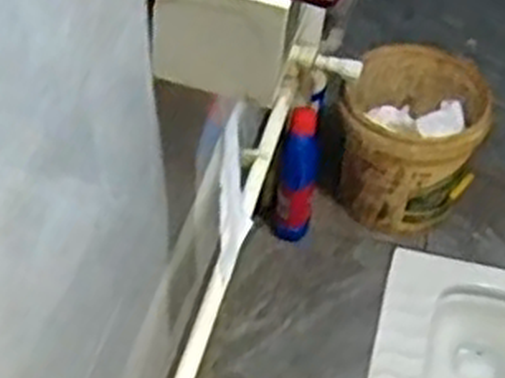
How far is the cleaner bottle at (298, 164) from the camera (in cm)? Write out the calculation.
Edges: (306, 104), (288, 241)
True span ≈ 23.4 cm
Span in the image = √((306 - 288)² + (241 - 104)²) = 138 px
Focal length ≈ 920 px
Depth = focal length · true span / span in the image = 920 · 23.4 / 138 = 156.0 cm
